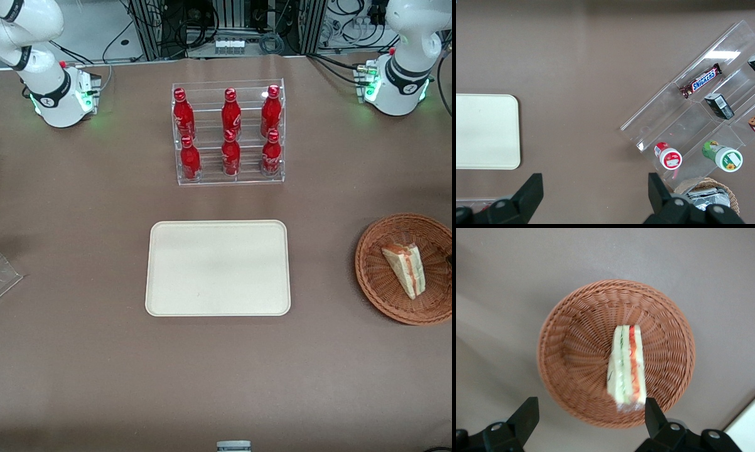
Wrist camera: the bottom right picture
At what distance from the camera does the sandwich at pixel [627, 365] appear? I need it in cm. Tell me briefly. Roughly 29.7 cm from the viewpoint.
Estimate the distance that separates the sandwich at pixel [627, 365] and the spot at pixel [509, 380]. I need it in cm. Tell me briefly. Somewhere around 29.3 cm.
Depth of the spot at pixel [560, 364] from the viewer? I need it in cm. Tell me briefly. Maybe 38.1 cm.
How far off is the spot at pixel [483, 397] from whoever took this picture? I need it in cm. Tell me briefly. Looks like 43.7 cm.
Which is nearest the camera out of the spot at pixel [642, 358] and the spot at pixel [725, 427]? Tell me briefly. The spot at pixel [642, 358] is the nearer one.
Checking: how far is the spot at pixel [489, 277] from my camera right now? I need it in cm. Tell me briefly. Roughly 36.3 cm.
How far does the spot at pixel [509, 380] lie from the point of view of this shot? I need it in cm. Tell me briefly. About 42.1 cm from the camera.
Depth reading at the spot at pixel [729, 335]? I need it in cm. Tell me briefly. 36.2 cm from the camera.
